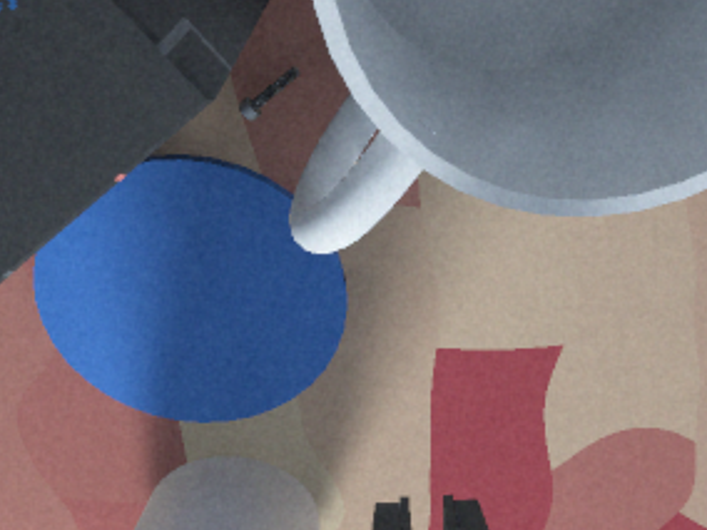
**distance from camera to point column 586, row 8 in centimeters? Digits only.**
17.5

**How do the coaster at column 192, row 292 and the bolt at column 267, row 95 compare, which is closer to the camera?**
bolt

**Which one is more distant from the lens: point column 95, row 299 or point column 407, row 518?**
point column 95, row 299

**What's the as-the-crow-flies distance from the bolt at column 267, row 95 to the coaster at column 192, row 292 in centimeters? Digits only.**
6.4

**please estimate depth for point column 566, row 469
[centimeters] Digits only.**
25.7

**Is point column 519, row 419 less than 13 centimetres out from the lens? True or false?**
False.

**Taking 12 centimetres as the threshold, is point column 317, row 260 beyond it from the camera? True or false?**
True.

